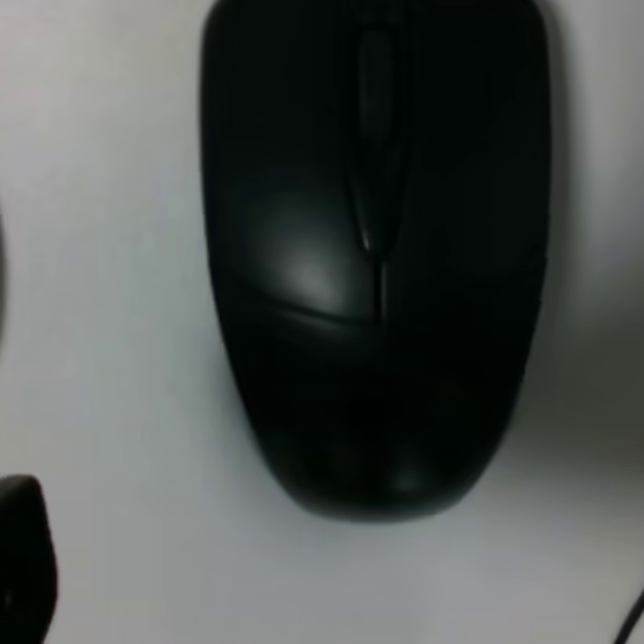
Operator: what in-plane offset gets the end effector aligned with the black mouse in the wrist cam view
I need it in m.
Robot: left: 0.000 m / up: 0.054 m
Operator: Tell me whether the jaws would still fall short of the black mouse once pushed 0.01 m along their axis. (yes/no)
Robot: yes
